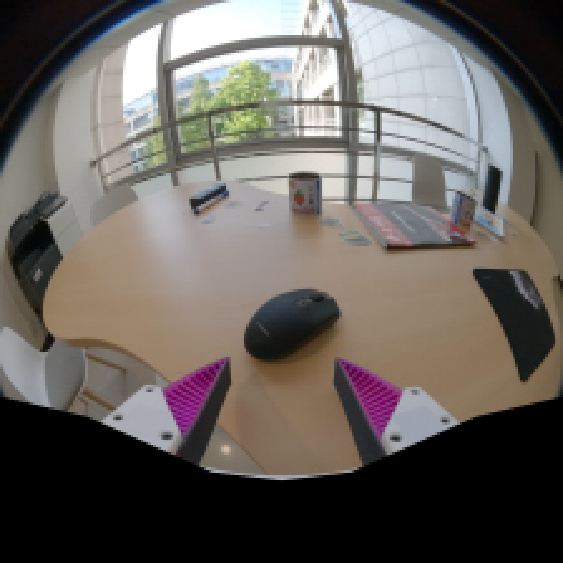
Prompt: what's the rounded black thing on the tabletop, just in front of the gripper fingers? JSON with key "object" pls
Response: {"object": "computer mouse"}

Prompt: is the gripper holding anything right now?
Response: No, the gripper is open and empty.

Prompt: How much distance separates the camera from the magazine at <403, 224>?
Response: 40.7 centimeters.

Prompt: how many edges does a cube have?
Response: A cube has 12 edges.

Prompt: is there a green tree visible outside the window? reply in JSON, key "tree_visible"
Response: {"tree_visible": true}

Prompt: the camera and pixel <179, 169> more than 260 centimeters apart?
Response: No.

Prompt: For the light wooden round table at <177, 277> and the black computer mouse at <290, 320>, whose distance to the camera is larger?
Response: The light wooden round table.

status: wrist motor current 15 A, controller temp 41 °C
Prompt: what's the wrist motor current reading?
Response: 15 A

